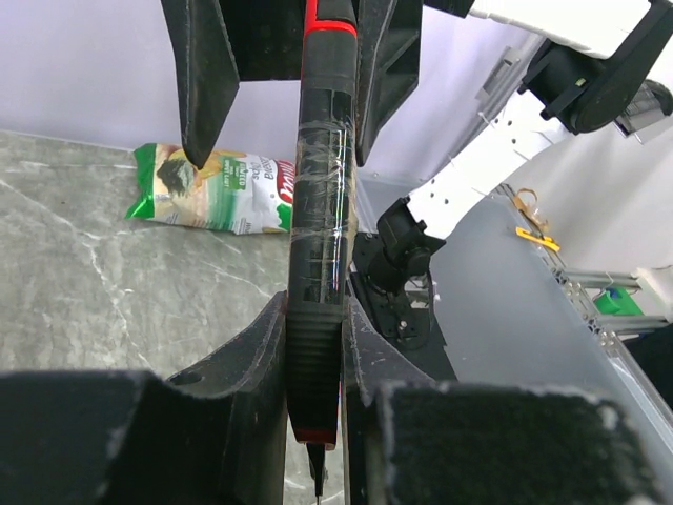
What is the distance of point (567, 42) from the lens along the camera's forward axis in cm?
36.4

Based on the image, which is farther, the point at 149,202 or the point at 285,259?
the point at 285,259

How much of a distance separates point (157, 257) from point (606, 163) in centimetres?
122.8

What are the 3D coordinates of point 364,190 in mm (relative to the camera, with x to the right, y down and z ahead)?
(57, -125, 804)

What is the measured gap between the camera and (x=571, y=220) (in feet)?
4.349

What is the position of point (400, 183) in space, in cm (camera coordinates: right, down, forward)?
(13.8, -15.2, 87.6)

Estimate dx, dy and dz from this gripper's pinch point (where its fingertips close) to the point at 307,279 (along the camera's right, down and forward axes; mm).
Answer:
(-2, -11, -34)

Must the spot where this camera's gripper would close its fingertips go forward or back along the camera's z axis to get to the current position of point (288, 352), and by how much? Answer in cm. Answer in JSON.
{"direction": "back", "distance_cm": 5.9}

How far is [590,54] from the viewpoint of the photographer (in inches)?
14.94

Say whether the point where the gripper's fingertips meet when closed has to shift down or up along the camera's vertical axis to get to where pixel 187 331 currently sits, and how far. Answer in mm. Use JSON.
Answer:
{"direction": "down", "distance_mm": 72}

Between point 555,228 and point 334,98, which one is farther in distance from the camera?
point 555,228

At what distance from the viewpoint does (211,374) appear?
77 mm

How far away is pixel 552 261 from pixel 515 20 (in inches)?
27.72

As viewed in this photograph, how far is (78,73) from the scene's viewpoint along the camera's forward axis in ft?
1.873

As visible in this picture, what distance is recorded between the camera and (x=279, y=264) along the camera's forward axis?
60.2cm

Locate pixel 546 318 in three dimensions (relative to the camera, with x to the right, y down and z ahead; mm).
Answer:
(401, 120, 777)

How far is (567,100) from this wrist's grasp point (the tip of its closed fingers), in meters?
0.390

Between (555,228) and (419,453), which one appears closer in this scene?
(419,453)

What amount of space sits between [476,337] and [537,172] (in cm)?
65.9

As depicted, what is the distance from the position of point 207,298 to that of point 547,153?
962 mm

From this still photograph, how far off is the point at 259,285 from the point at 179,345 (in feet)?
0.449

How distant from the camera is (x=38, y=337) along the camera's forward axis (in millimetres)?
414

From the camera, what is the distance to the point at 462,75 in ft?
2.475

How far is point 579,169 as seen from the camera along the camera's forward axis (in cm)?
116.3

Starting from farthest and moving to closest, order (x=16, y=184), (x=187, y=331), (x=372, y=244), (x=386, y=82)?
(x=372, y=244), (x=16, y=184), (x=187, y=331), (x=386, y=82)

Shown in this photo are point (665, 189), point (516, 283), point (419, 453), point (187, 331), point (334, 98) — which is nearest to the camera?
point (419, 453)

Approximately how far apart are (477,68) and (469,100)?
0.207 ft
